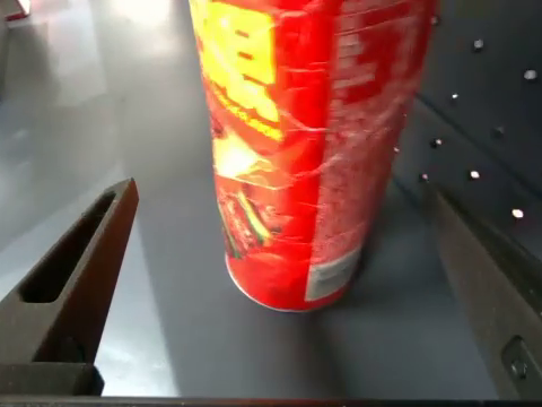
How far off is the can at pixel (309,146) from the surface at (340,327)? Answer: 95 mm
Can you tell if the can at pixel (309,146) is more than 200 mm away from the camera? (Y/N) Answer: N
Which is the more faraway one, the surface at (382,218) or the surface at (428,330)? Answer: the surface at (382,218)
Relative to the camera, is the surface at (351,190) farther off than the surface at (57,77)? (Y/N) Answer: N
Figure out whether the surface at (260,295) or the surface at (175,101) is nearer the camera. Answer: the surface at (260,295)
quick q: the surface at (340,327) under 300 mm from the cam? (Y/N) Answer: Y
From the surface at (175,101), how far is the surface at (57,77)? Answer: 118 mm
